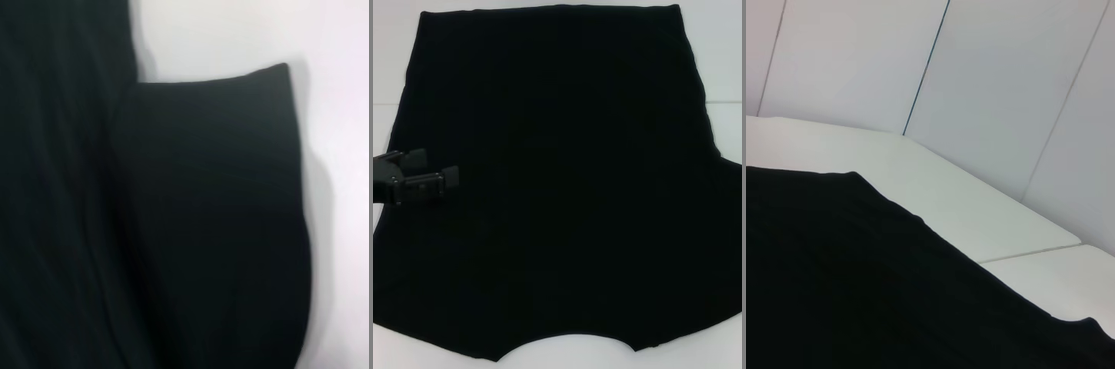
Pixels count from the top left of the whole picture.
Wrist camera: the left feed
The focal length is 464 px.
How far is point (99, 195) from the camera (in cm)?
25.4
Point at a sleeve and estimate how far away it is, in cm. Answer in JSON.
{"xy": [215, 215], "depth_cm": 21.6}
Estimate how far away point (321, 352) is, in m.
0.182
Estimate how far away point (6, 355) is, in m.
0.268
